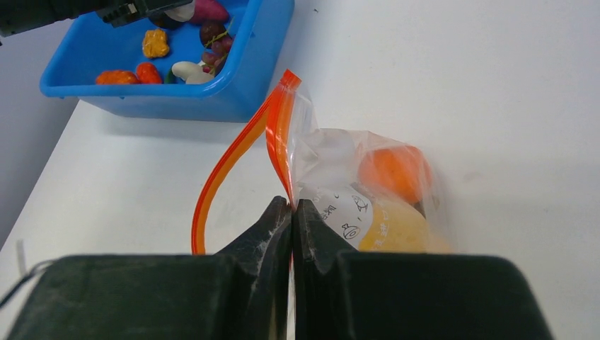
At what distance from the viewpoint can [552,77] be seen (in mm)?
340

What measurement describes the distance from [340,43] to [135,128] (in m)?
0.394

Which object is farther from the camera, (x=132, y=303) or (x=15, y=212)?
(x=15, y=212)

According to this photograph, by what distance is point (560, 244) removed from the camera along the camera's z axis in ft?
0.922

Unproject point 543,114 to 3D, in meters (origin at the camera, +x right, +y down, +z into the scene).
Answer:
(0.268, -0.059, 0.329)

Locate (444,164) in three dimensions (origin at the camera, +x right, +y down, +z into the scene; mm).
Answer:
(167, -4, 345)

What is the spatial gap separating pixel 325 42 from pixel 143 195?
1.243 feet

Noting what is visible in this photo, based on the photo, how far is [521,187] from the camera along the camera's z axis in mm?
310

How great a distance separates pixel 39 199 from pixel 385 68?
67.3cm

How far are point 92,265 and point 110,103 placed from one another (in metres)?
0.540

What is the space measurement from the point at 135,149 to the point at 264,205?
29.0 centimetres

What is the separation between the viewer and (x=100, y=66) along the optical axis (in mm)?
559

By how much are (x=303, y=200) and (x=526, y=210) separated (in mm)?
284

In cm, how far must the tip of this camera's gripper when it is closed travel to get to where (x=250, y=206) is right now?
27.2

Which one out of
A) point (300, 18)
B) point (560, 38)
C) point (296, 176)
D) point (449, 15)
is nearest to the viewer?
point (296, 176)

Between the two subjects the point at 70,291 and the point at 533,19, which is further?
the point at 533,19

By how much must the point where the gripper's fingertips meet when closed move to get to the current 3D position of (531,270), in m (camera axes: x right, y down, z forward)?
(0.220, 0.077, 0.132)

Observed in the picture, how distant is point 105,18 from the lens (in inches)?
14.47

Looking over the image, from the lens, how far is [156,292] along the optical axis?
32mm

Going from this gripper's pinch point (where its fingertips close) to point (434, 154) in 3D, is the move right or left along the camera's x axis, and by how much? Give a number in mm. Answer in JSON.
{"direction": "right", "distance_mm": 162}

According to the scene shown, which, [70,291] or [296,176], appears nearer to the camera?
[70,291]

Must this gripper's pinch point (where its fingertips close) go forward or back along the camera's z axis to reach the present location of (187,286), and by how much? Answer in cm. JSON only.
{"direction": "back", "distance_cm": 11.6}

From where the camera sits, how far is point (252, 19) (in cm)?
36.8

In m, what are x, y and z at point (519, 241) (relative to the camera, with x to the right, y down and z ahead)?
(0.216, 0.071, 0.293)

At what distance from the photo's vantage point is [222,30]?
51.3 cm

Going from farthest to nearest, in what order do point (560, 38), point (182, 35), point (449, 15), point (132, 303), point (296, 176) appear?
point (182, 35) → point (449, 15) → point (560, 38) → point (296, 176) → point (132, 303)

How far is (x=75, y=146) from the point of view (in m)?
0.607
